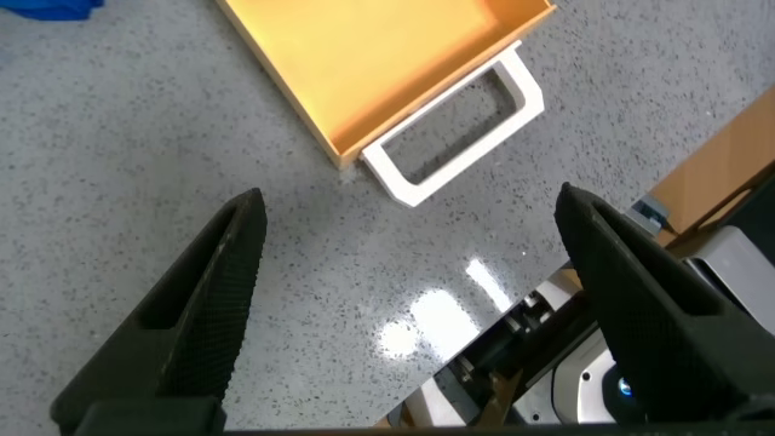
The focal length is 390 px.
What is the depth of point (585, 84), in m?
0.349
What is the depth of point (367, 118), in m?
0.326
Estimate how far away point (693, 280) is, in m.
0.079
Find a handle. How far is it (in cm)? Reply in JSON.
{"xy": [407, 193], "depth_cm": 29.6}
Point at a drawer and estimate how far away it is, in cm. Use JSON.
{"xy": [367, 59], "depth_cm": 32.9}
